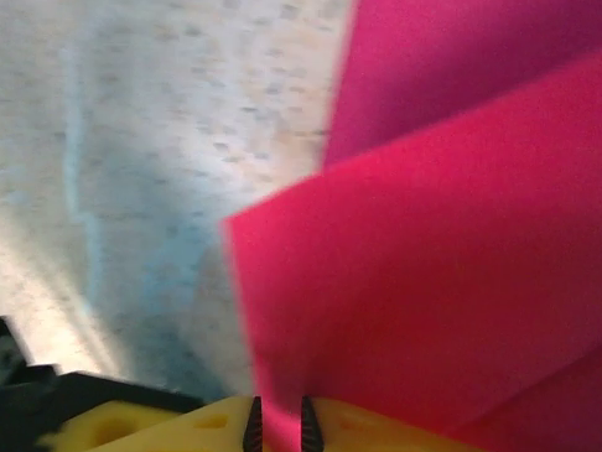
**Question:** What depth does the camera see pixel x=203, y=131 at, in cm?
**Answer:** 11.6 cm

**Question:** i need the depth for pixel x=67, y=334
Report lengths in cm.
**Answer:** 22.0 cm

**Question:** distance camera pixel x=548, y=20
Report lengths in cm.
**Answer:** 6.3 cm

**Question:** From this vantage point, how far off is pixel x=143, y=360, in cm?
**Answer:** 16.8 cm

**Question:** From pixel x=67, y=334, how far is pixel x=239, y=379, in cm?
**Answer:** 13.0 cm

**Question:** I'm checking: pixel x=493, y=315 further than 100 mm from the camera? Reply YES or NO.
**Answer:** NO

